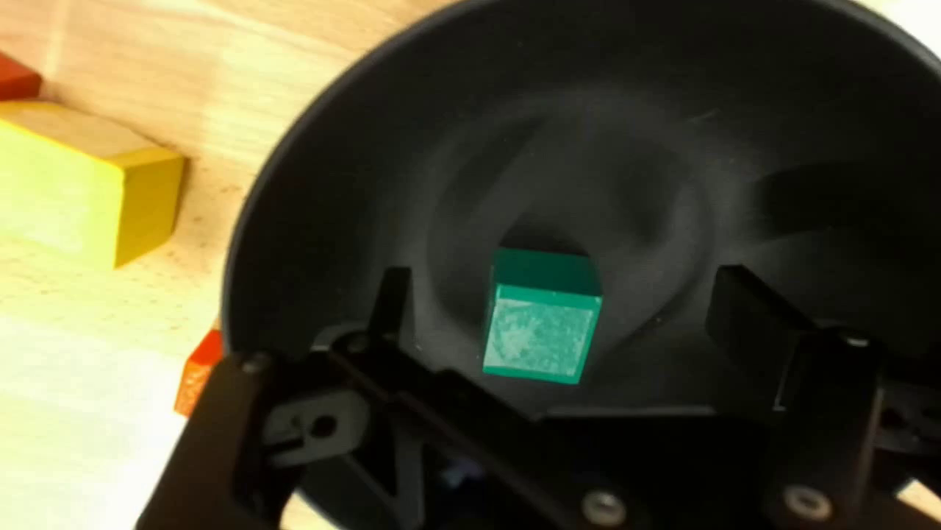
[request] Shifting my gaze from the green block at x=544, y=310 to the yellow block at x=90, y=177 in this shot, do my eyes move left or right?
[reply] left
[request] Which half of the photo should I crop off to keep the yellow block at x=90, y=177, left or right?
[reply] right
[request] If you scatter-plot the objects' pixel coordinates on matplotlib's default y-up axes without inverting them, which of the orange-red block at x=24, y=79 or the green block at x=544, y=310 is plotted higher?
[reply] the green block
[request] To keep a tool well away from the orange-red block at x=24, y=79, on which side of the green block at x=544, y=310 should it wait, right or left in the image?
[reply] right
